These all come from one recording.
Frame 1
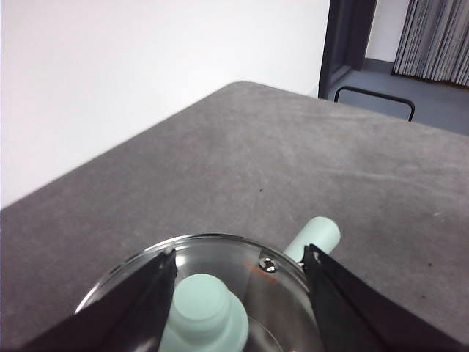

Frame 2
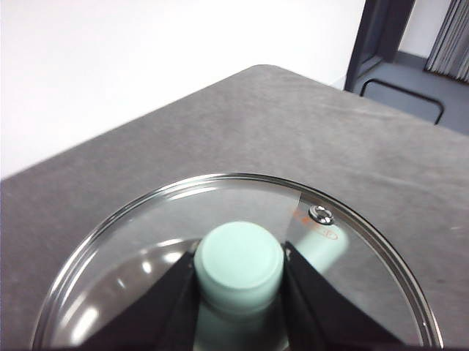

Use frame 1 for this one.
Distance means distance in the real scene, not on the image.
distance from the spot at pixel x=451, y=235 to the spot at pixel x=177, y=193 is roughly 39 centimeters
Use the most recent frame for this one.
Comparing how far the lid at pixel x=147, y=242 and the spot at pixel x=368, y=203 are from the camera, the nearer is the lid at pixel x=147, y=242.
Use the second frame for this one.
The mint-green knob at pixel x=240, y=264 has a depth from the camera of 11 centimeters.
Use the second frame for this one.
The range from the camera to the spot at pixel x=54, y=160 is 51 centimeters.
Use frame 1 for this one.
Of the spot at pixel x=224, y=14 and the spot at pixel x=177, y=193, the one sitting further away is the spot at pixel x=224, y=14.
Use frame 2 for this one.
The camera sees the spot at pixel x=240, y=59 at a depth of 78 centimeters.
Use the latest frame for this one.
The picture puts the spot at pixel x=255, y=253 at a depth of 11 centimeters.
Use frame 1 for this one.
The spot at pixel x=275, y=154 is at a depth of 60 centimeters.
